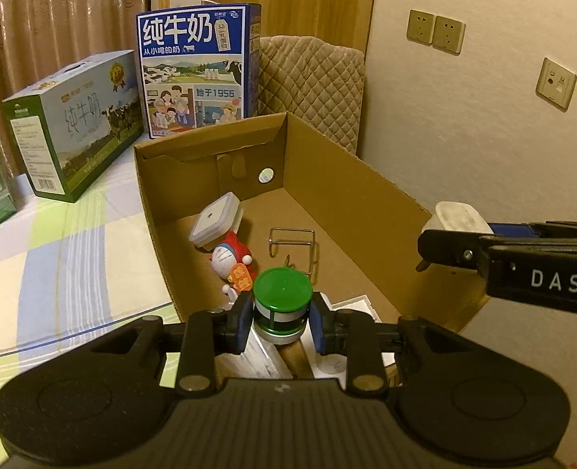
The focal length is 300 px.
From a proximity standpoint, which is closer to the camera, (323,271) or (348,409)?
(348,409)

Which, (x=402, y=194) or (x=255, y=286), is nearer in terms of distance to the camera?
(x=255, y=286)

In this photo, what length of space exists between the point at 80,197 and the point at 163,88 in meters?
0.26

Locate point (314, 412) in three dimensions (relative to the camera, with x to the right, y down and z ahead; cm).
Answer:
(0.6, 3.6, 5.3)

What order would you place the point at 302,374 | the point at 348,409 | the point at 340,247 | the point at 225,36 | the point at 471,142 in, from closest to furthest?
the point at 348,409, the point at 302,374, the point at 340,247, the point at 225,36, the point at 471,142

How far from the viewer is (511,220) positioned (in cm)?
57.9

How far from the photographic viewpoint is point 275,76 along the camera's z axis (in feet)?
2.03

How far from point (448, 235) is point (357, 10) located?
819 millimetres

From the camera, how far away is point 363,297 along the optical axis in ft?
1.07

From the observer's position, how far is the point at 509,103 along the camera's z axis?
1.585 ft

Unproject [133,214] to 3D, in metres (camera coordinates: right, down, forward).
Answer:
(-0.234, -0.029, 0.406)

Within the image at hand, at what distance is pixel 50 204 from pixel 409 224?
22.09 inches

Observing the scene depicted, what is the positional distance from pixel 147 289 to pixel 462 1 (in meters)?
0.86

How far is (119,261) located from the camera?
0.34 meters

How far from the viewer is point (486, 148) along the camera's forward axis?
1.910ft

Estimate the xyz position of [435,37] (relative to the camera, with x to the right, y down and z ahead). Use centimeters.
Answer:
(37.7, -49.3, 56.3)

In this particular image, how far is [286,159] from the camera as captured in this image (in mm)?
432

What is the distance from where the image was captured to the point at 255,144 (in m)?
0.39

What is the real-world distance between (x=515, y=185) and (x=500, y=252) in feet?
2.15

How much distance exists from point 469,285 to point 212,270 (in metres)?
0.27

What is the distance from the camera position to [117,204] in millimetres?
421

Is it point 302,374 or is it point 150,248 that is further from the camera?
point 150,248

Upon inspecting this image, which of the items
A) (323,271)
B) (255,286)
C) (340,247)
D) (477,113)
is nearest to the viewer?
(255,286)
